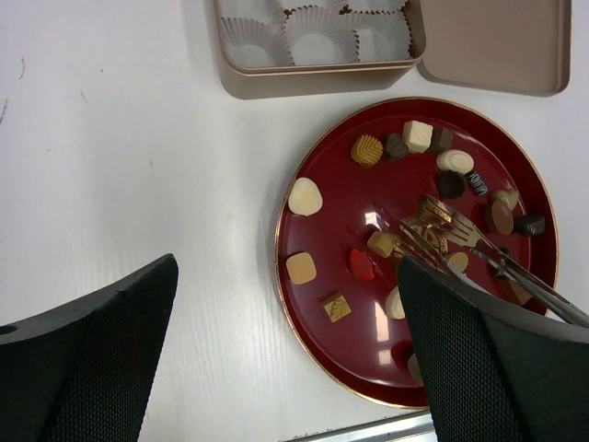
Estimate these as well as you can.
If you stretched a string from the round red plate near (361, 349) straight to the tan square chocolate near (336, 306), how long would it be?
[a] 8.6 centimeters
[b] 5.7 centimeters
[b]
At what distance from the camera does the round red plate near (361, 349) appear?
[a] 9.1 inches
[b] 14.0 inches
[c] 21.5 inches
[b]
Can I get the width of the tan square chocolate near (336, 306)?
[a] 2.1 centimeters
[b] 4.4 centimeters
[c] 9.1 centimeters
[a]
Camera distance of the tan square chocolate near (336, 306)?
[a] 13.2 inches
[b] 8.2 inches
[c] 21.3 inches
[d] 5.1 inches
[a]
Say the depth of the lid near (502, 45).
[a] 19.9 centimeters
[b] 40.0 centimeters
[b]
